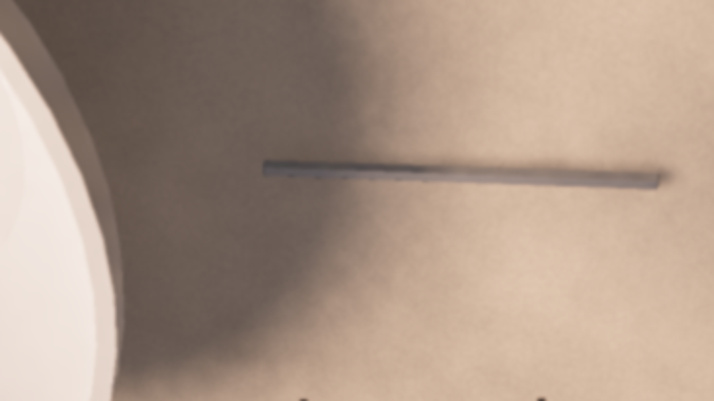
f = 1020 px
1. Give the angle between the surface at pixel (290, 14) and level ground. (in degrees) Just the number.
0
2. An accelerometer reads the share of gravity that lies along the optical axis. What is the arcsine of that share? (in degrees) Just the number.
59
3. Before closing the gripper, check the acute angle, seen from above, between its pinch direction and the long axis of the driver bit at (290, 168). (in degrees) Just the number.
1
